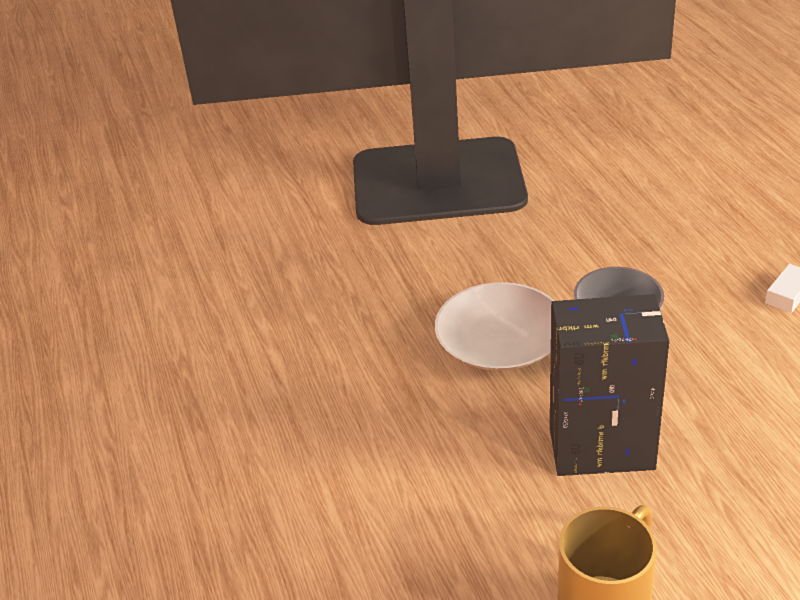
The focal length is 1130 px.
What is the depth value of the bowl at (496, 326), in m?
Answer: 1.25
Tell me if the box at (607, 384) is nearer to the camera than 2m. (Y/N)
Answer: Y
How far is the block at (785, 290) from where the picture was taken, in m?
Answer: 1.24
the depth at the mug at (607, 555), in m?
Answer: 0.97
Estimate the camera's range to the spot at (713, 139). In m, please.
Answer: 1.52
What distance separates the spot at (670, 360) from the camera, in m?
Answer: 1.20
